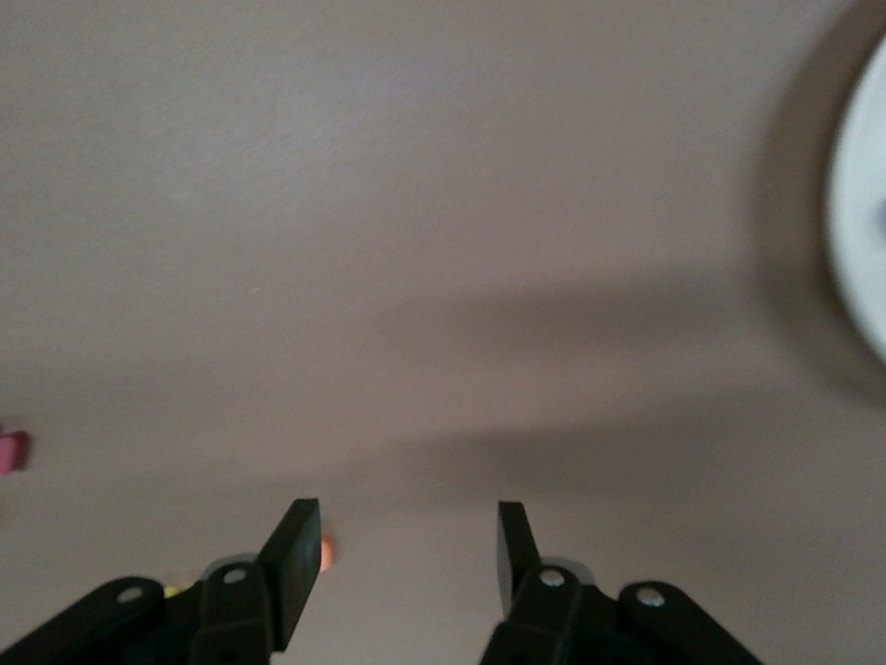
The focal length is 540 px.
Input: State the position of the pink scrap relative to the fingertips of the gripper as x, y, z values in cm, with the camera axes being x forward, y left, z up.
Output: (8.8, 19.6, 0.4)
